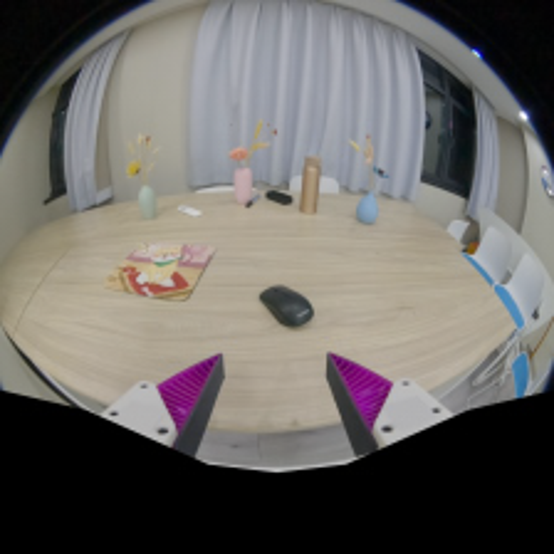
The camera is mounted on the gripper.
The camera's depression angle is 38 degrees.
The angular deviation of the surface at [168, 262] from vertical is 90 degrees.
